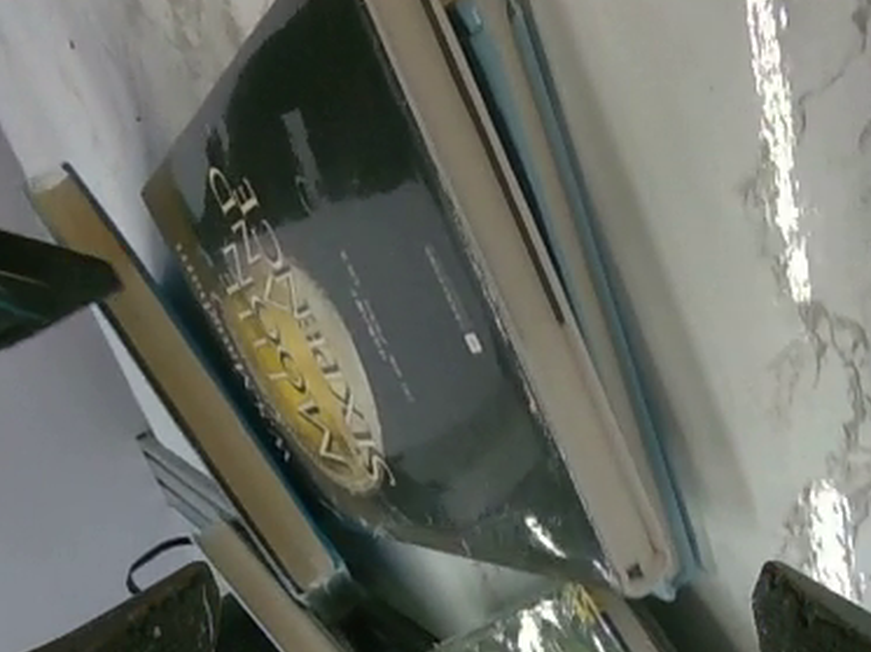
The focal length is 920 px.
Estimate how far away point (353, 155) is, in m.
0.203
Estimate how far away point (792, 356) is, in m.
0.179
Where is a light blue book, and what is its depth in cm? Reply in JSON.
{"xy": [496, 36], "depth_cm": 18.5}
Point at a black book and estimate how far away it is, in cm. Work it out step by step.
Position in the image: (342, 211)
Endpoints: (259, 25), (497, 561)
Size in pixels = sqrt((497 - 259)**2 + (561 - 25)**2) = 586 px
Physical size ~ 14.5 cm
Distance from the camera = focal length * physical size / size in pixels = 920 * 14.5 / 586 = 22.8 cm
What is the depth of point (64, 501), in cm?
80.4
